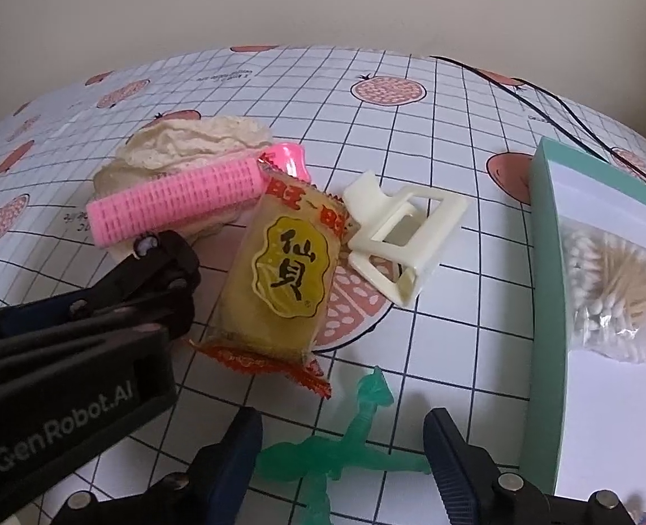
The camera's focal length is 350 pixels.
<question>Tell me how far into the scene the spot at (603, 377) sits, measured from the camera. Measure in centimeters.</question>
<answer>12</answer>
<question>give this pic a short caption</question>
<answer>small items on a grid tablecloth</answer>
<question>Depth to the wrapped rice-cracker snack at (285, 285), please. Measure in centimeters.</question>
<answer>12</answer>
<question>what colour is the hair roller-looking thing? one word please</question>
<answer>pink</answer>
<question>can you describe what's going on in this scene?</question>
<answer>a few small items, including a wrapped snack, a pink roller, a white plastic piece and a stretchy-looking green figure, are lying on a white grid-patterned cloth with fruit prints. black gripper parts reach in from the left and bottom. on the right there's an open container with a bag of cotton swabs in it.</answer>
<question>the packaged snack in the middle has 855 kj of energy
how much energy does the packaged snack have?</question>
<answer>it has 855 kj of energy.</answer>
